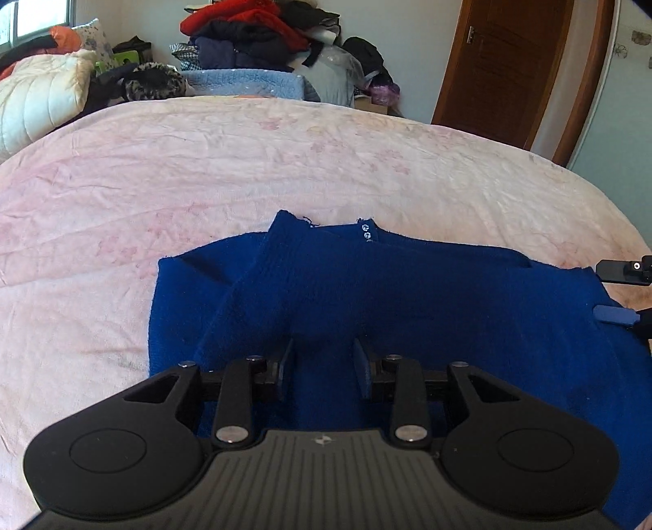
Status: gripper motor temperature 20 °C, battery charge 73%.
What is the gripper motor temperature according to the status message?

20 °C

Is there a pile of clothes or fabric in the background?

Yes, there is a pile of clothes and fabric at the back of the room.

Along the camera's optical axis, how much farther is the pink bedspread near (244,162) than point (278,331)?

14.8 cm.

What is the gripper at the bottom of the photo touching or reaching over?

A blue knitted garment

Determine whether the light blue blanket near (244,82) is positioned farther from the camera than the small blue knit sweater near (407,294). Reply YES or NO.

YES.

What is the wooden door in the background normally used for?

Closing off or entering a room

Tell me which of point (337,115) and the wooden door near (501,69) is more distant from the lens.

The wooden door near (501,69).

Say the depth of point (564,234).

31.0 cm.

